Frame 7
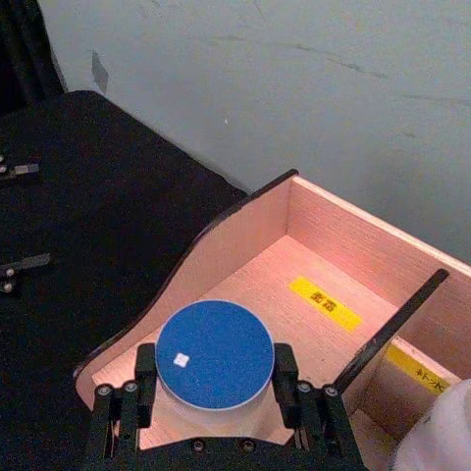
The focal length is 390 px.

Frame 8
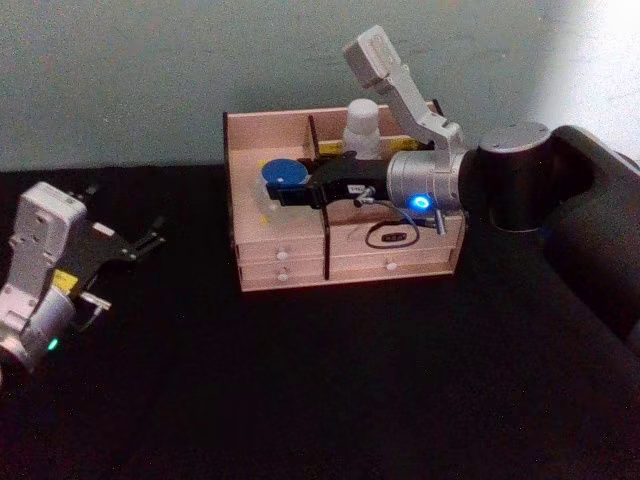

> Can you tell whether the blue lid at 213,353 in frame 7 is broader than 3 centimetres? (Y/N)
Y
